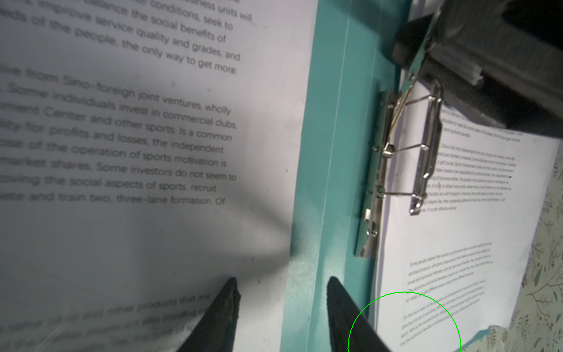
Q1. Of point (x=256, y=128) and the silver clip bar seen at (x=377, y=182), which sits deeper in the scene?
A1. The silver clip bar seen at (x=377, y=182).

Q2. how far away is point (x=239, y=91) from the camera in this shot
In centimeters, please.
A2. 9.4 centimetres.

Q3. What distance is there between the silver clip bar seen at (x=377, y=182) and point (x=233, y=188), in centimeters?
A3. 9.0 centimetres.

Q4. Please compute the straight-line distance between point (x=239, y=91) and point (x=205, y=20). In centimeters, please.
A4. 3.0 centimetres.

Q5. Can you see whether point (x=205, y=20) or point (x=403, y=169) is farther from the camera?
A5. Point (x=403, y=169).

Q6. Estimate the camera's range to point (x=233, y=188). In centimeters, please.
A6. 9.6 centimetres.

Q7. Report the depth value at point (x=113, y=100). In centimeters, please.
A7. 7.5 centimetres.

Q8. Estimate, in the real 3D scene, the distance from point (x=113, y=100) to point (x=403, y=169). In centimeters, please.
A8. 16.7 centimetres.

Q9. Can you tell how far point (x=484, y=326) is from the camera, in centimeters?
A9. 21.7 centimetres.

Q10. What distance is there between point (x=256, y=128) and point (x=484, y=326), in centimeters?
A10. 31.7 centimetres.

